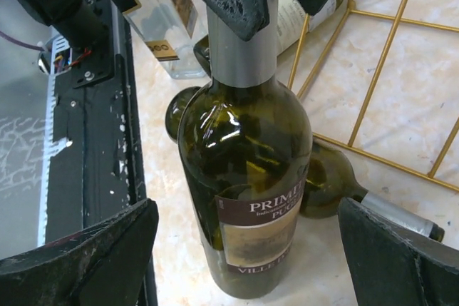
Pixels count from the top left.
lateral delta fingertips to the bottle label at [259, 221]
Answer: Maybe 0.2 inches to the right.
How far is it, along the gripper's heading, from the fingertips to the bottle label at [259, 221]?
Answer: About 0.3 inches.
